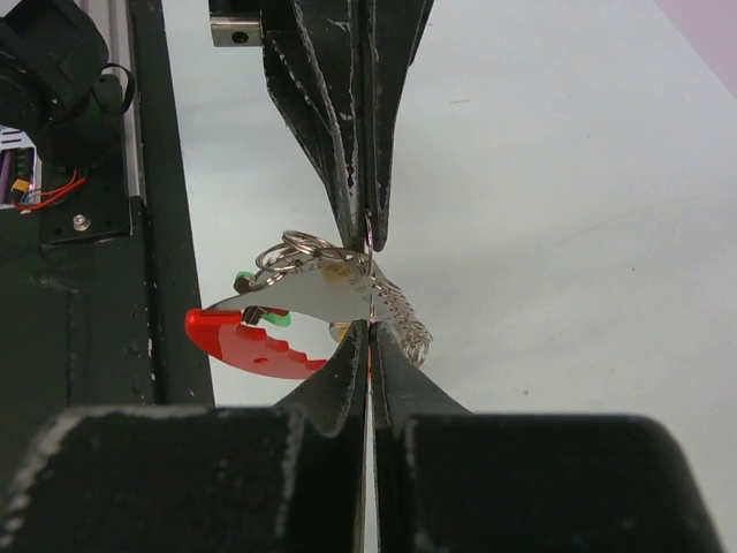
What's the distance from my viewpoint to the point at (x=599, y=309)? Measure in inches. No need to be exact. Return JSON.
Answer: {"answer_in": 17}
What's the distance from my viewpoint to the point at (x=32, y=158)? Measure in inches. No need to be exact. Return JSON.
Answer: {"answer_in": 17}
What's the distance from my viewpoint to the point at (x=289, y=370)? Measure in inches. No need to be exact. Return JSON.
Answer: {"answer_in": 9}
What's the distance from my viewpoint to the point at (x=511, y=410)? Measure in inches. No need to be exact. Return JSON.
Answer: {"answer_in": 15}
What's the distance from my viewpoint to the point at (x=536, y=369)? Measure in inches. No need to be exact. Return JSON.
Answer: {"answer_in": 15}
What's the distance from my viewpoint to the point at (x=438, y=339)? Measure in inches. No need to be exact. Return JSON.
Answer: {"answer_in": 16}
